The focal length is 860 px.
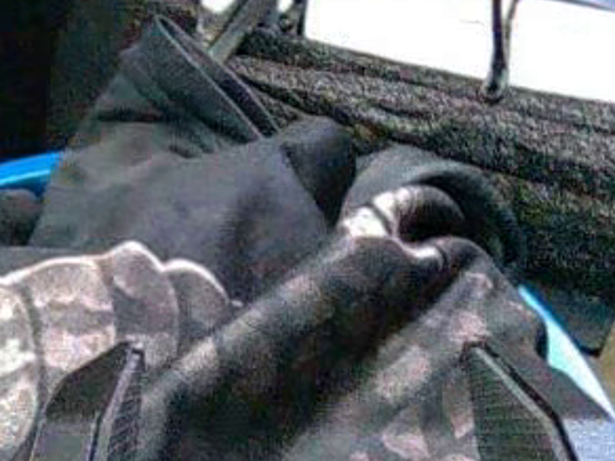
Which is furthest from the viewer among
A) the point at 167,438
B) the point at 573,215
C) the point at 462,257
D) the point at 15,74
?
the point at 15,74

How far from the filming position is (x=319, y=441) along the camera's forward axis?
6.72 inches

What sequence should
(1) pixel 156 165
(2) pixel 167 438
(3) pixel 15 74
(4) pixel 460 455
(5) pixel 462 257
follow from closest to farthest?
(2) pixel 167 438 < (4) pixel 460 455 < (5) pixel 462 257 < (1) pixel 156 165 < (3) pixel 15 74

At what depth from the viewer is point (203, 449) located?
0.149m

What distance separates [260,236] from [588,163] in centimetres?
11.7

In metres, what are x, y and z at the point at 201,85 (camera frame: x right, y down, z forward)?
(-0.038, -0.050, 0.299)

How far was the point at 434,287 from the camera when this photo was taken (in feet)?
0.632

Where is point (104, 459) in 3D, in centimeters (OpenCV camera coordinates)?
(-2.0, 2.3, 8.2)

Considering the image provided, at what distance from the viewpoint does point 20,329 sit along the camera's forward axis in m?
0.150

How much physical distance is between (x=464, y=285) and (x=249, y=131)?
12.1 cm

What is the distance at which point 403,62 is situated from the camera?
310mm

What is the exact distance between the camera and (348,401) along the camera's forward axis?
17.8 cm

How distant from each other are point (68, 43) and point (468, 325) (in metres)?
0.310

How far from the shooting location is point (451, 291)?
0.199 metres

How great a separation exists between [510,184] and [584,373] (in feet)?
0.225

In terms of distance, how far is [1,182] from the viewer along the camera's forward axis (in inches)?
12.39

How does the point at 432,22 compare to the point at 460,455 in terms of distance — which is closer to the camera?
the point at 460,455

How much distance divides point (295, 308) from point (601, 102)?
16.1 centimetres

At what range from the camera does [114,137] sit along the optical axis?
311mm

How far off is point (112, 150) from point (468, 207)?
0.474ft

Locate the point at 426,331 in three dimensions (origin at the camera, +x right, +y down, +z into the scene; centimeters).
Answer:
(2.5, 2.2, 19.2)

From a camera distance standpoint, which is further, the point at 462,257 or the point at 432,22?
the point at 432,22

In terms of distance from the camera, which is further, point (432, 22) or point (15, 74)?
point (15, 74)
